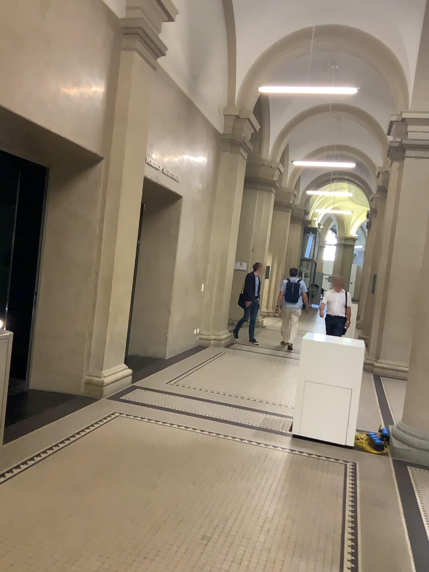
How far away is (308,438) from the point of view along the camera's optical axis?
4.64m

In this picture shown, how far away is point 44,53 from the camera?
417 centimetres

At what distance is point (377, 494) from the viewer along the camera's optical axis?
360cm

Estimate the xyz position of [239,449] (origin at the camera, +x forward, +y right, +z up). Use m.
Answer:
(4.24, 0.23, -1.51)

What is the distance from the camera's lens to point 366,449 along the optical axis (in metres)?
4.54

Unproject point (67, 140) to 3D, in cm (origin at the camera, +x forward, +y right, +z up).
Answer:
(466, -144, 136)

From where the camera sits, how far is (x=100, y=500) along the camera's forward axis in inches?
121

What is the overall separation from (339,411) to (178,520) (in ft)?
7.43

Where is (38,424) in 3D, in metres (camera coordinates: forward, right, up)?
(4.22, -1.56, -1.29)

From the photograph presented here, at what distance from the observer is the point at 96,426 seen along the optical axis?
435 centimetres

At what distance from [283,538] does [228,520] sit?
1.19ft

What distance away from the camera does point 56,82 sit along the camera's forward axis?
4.39 meters

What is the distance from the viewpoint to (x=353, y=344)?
4680mm

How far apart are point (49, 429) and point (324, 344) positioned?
268 cm

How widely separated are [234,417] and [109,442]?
4.71 ft

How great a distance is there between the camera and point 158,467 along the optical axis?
12.1 ft

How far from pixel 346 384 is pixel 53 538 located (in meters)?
2.99
